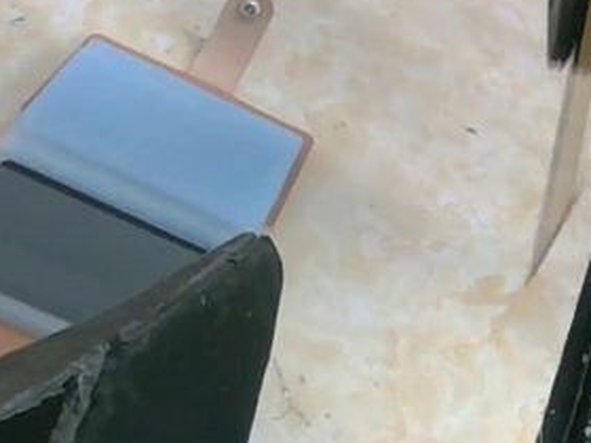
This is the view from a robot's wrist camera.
Distance of the spot at pixel (123, 7) from the lens?
44.1 cm

From where this photo was taken, how far away is the spot at pixel (178, 403)?
11.7 cm

Taking 90 cm as the threshold, is the spot at pixel (271, 76) beyond it from the camera? (Y/N)
N

The spot at pixel (245, 351) is it farther from camera than the spot at pixel (199, 114)? (Y/N)
N

Can you tell how far the spot at pixel (150, 349) is from the camera?
11.0 cm

Can you tell if the spot at pixel (429, 311) is more than 64 cm away from the camera? (Y/N)
N

